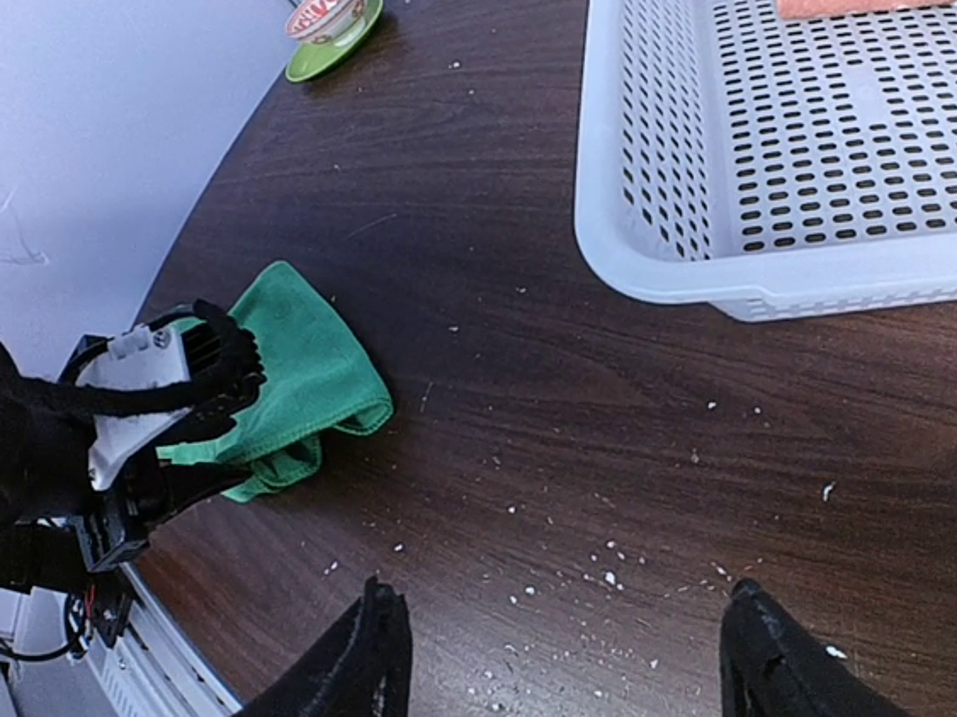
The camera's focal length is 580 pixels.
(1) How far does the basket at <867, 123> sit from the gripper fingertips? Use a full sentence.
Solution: The distance from the fingertips to the basket at <867, 123> is 299 millimetres.
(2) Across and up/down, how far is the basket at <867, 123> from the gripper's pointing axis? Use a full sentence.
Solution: The sideways and vertical offset from the gripper's axis to the basket at <867, 123> is 173 millimetres right and 69 millimetres up.
